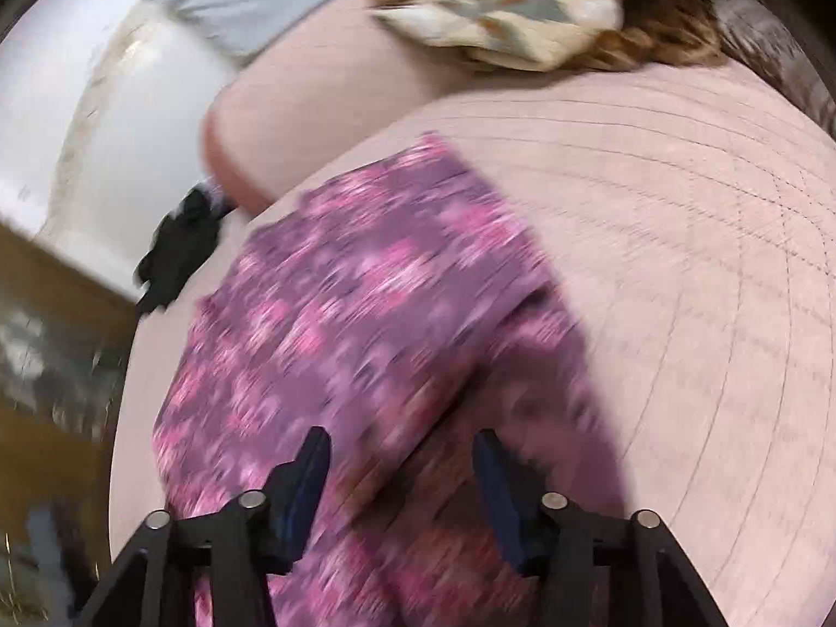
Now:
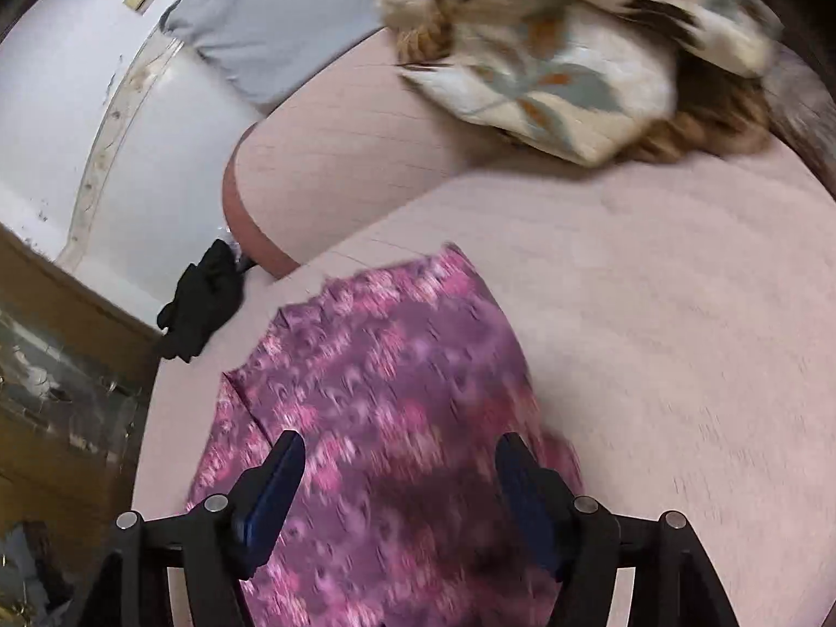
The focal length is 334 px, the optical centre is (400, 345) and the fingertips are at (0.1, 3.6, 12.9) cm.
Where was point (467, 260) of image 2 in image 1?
[444, 139]
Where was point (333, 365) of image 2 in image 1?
[306, 258]
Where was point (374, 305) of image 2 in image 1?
[348, 200]
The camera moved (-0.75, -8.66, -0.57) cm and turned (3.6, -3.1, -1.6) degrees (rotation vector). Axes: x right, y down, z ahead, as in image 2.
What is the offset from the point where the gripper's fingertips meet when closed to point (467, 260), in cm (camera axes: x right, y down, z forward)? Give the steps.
Same point in image 1: (444, 139)
Lens distortion: too large to triangulate
Depth ~ 27.5 cm
Right of the camera ~ 5.7 cm
Down from the camera ~ -7.3 cm
Offset = (right, down, depth) - fingertips = (5.7, -7.3, 27.5) - (0.1, 3.6, 12.9) = (5.6, -10.9, 14.6) cm
If I closed now, would that point be between the fingertips? no
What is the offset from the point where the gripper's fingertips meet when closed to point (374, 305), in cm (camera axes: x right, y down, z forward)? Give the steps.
Same point in image 1: (348, 200)
Lens distortion: too large to triangulate
Depth ~ 31.6 cm
Right of the camera = (x - centre x) * depth / focal length = (374 - 400) * 31.6 / 334 = -2.5 cm
Down from the camera = (y - centre y) * depth / focal length = (305 - 345) * 31.6 / 334 = -3.8 cm
Offset = (right, down, depth) - fingertips = (-2.5, -3.8, 31.6) - (0.1, 3.6, 12.9) = (-2.6, -7.4, 18.7) cm
If I closed now, would that point be between the fingertips? no
